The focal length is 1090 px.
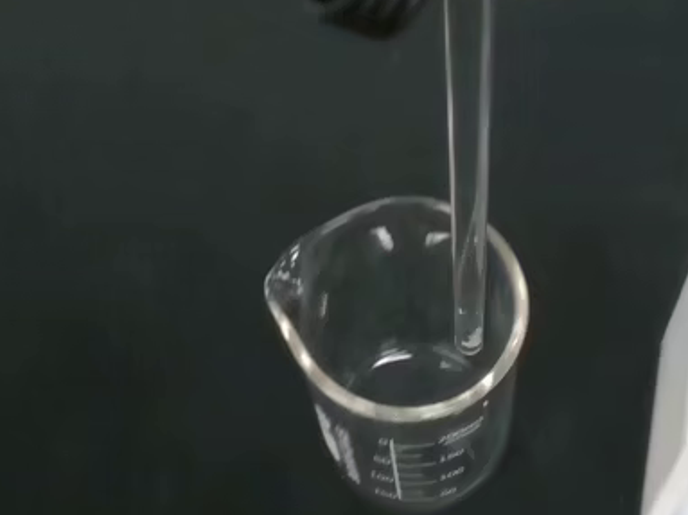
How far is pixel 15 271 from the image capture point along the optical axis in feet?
1.436

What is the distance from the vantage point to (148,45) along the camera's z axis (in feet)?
1.605

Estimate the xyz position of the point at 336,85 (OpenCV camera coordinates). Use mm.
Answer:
(-3, -74, 468)

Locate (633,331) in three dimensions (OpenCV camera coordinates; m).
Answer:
(0.105, 0.027, 0.403)

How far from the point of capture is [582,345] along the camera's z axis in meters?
0.402

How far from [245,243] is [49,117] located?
0.367 ft

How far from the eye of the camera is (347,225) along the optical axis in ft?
1.058

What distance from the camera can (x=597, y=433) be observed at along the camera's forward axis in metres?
0.386

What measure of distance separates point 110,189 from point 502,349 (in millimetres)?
202

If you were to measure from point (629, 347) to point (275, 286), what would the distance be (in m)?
0.148

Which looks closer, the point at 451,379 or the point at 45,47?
the point at 451,379

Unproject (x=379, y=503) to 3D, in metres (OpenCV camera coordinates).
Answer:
(0.012, 0.084, 0.377)

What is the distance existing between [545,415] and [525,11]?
0.609 feet

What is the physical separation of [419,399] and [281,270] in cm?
9.8

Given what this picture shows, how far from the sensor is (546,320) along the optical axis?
40.7cm

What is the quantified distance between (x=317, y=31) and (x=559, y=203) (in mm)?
136

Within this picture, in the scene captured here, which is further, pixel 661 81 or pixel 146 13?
pixel 146 13

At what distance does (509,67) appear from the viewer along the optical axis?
464 millimetres

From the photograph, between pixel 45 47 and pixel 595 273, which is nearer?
pixel 595 273

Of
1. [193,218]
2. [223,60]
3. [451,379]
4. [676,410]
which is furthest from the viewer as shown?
[223,60]

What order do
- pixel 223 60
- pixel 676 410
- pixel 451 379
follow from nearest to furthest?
pixel 676 410, pixel 451 379, pixel 223 60

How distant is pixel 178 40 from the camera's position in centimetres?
48.9

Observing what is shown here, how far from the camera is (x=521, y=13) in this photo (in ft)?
1.567
